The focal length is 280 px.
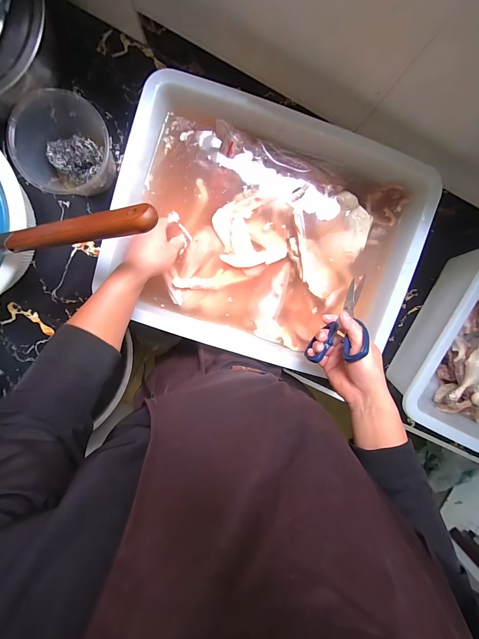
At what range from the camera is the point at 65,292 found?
591mm

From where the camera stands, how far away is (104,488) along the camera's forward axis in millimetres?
178

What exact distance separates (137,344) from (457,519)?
1.495m

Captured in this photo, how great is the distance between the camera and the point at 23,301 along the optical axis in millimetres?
584

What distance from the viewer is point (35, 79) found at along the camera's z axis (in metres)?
0.446

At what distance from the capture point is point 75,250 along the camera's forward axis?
0.572m

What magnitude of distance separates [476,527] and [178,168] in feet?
5.426

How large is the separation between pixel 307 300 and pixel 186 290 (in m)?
0.224

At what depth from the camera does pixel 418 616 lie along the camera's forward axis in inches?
6.71

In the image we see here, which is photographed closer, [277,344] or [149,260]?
[149,260]

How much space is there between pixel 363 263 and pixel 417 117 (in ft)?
0.943

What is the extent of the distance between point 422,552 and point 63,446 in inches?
13.02

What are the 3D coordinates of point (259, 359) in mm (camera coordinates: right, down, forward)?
(35, 69, 493)

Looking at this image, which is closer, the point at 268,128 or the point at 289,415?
the point at 289,415

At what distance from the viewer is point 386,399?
14.56 inches

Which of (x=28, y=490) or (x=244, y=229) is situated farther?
(x=244, y=229)

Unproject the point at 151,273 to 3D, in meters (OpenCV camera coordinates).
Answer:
(-0.134, -0.070, 0.426)

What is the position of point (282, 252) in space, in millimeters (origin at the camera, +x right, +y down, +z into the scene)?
(76, -120, 503)

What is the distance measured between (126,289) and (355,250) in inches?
15.50

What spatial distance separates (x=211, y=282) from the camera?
0.509 metres

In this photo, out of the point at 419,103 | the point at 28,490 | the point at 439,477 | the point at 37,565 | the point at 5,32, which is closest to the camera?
the point at 37,565

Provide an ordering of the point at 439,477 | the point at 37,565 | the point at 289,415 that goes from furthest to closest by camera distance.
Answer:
the point at 439,477 > the point at 289,415 > the point at 37,565

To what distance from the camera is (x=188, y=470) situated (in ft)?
0.677
